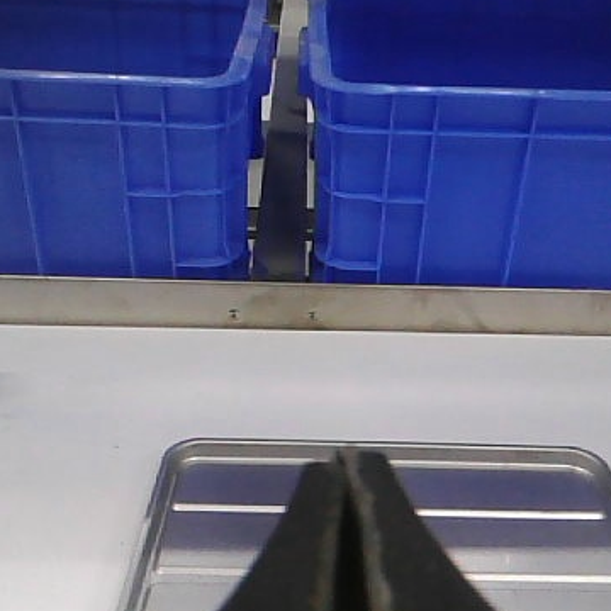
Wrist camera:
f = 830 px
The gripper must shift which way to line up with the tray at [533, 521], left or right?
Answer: Right
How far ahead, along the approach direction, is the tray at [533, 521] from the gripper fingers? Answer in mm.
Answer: 252 millimetres
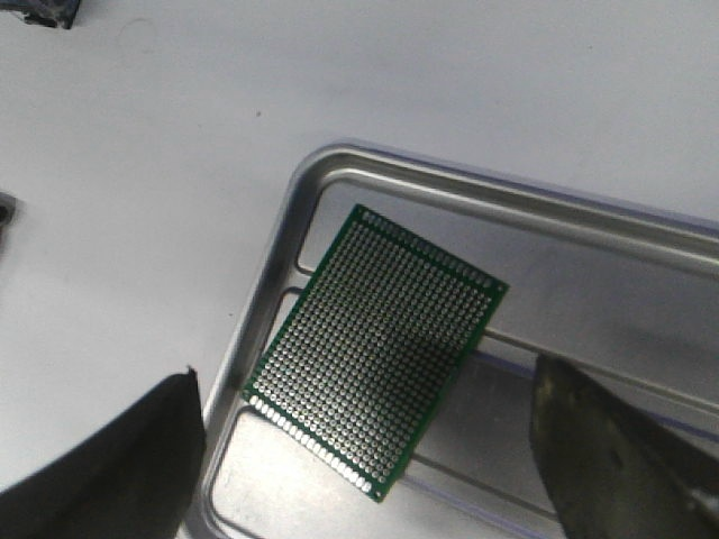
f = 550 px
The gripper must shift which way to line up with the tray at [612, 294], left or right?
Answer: Right
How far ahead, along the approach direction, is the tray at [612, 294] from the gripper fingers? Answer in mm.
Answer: 59 millimetres
